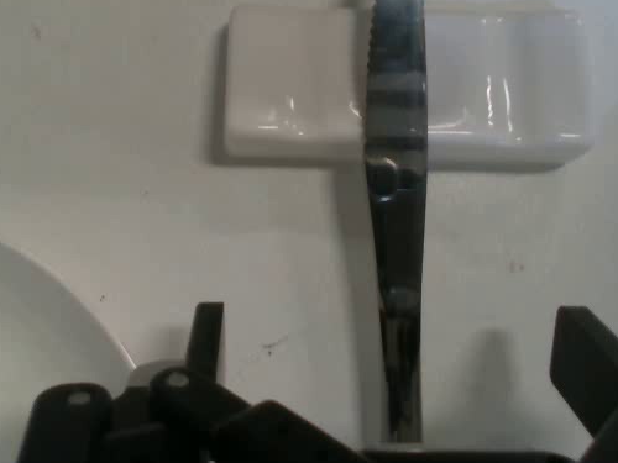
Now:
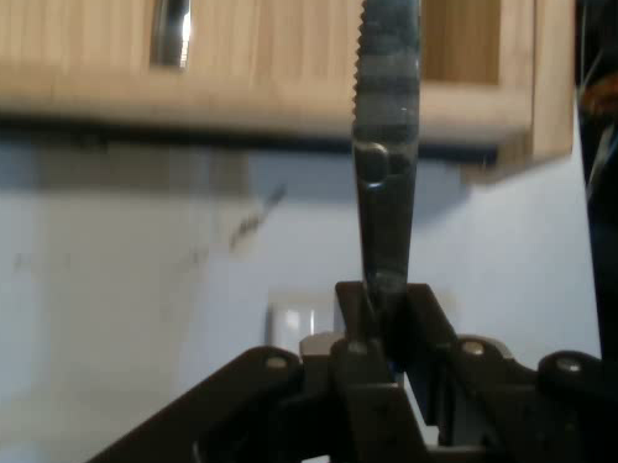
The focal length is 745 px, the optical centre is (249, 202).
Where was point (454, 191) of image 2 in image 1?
out of view
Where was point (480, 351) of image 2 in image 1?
on the gripper
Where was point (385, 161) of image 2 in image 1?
moved
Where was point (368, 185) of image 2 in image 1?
moved
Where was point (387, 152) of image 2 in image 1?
moved
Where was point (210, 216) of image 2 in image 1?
out of view
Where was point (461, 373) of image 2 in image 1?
on the gripper
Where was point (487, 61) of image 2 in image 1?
out of view
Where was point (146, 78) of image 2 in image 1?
out of view
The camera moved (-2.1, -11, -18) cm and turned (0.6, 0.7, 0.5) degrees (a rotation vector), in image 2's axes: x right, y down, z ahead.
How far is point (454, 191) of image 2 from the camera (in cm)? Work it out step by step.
Same point in image 1: out of view, so can't triangulate
Depth by eye ≈ 42.5 cm
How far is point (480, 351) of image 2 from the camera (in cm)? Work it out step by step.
Same point in image 1: it moves with the camera, so can't triangulate
Depth by eye ≈ 14.0 cm
